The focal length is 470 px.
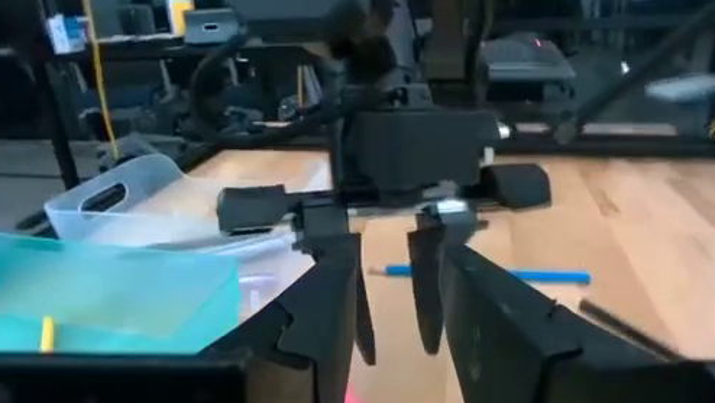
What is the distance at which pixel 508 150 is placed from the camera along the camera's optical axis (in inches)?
25.58

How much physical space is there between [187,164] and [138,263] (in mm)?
367

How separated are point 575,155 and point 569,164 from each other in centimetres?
3.0

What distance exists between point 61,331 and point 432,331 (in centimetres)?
26.4

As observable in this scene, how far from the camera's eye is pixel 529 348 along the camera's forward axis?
0.212 ft

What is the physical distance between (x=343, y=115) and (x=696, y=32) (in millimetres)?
546

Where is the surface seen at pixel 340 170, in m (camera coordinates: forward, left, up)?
(0.245, 0.009, 0.016)

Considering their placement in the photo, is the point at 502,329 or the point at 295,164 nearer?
the point at 502,329

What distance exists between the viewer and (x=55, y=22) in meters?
1.890

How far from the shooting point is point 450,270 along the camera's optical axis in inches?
3.89

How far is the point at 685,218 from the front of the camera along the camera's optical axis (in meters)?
0.457

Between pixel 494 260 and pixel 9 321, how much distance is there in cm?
38.1

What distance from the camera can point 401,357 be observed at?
0.979 ft

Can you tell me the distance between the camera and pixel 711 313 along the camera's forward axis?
32.3cm

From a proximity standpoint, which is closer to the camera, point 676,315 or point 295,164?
point 676,315

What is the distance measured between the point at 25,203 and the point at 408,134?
10.317 ft

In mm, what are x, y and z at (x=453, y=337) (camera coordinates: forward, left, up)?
(99, -20, -28)

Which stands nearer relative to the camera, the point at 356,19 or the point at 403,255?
the point at 356,19

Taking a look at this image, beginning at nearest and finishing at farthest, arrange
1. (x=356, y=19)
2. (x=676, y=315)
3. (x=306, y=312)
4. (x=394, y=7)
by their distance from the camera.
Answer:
(x=306, y=312)
(x=356, y=19)
(x=394, y=7)
(x=676, y=315)

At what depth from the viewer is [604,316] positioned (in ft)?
1.057

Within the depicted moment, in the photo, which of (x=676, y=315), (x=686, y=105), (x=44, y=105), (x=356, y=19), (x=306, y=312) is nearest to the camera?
(x=306, y=312)

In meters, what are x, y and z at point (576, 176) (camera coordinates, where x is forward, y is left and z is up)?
(0.577, -0.271, 0.032)

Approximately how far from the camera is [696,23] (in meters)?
0.544
